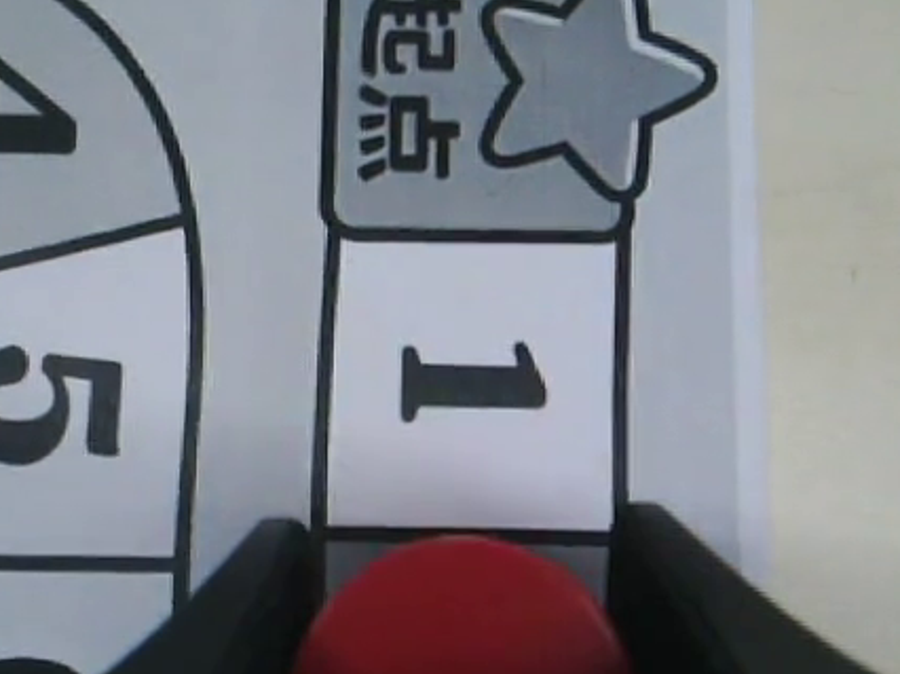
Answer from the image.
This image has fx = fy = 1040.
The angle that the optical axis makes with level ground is 80 deg.
